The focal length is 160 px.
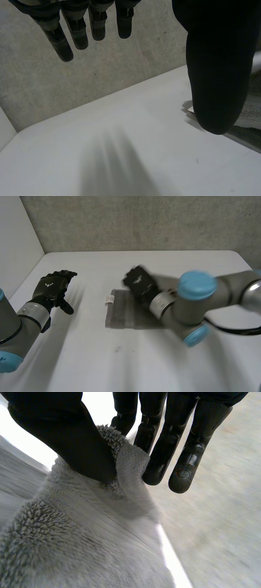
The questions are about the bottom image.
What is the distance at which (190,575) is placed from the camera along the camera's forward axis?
514mm

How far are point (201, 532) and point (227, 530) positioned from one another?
7.6 cm

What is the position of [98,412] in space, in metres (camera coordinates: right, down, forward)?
(-0.134, -0.331, 0.692)

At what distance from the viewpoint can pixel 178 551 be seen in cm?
55.7

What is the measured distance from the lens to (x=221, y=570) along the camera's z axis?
1.561 feet

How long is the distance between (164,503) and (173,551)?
181 mm

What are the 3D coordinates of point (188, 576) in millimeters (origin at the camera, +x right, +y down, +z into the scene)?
(192, 284, 517)

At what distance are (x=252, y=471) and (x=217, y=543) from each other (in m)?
0.258

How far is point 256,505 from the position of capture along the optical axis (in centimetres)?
48.1

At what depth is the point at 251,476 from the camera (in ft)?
1.683

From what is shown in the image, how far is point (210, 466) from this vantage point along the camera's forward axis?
0.598m

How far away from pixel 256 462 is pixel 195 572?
1.328ft

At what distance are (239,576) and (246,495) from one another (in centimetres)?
23.8

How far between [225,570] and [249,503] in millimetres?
216

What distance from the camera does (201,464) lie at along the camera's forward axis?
61.9 cm

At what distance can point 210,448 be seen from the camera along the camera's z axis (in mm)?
619

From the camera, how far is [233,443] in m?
0.579

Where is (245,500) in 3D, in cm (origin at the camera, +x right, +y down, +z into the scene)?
(36.6, 3.8, 50.1)
